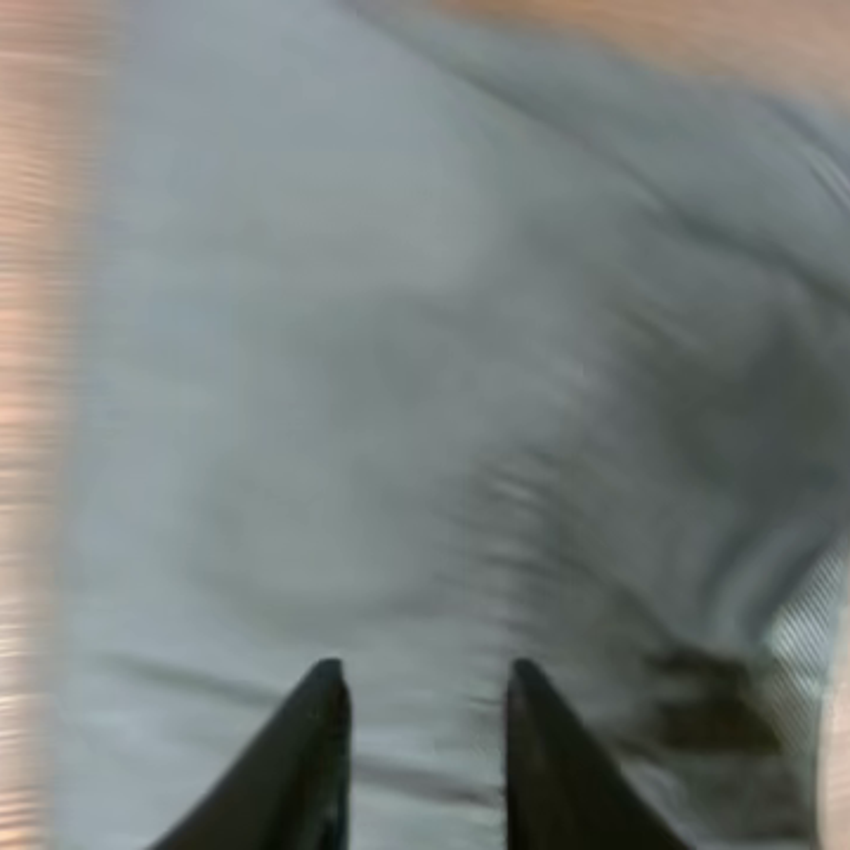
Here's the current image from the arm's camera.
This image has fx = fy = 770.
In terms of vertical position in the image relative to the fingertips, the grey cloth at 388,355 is further up.
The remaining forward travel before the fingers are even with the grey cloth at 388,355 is 15 cm.
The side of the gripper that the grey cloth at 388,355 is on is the left.
